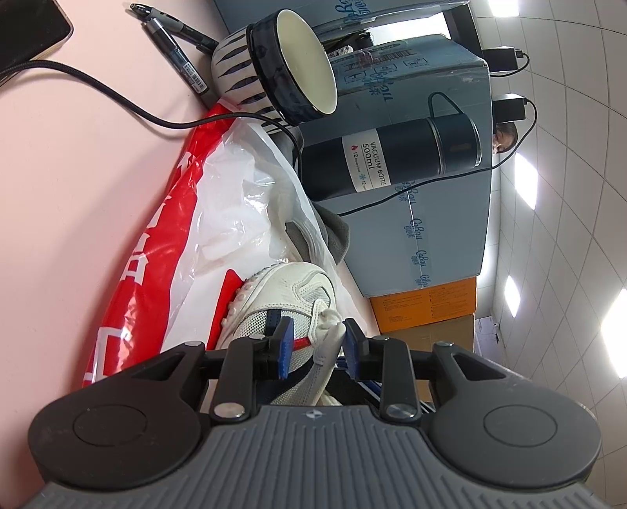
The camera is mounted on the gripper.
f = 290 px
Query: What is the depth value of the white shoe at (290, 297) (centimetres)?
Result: 18.2 centimetres
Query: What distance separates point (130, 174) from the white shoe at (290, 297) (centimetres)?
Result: 12.0 centimetres
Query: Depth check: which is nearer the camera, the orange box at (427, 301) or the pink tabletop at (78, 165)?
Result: the pink tabletop
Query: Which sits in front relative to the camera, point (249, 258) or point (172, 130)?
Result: point (172, 130)
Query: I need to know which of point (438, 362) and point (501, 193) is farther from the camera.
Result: point (501, 193)
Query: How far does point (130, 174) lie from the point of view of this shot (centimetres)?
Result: 12.7 centimetres
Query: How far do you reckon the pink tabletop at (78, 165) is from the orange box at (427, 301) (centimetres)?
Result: 77.5 centimetres
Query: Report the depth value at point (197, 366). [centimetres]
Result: 8.1 centimetres
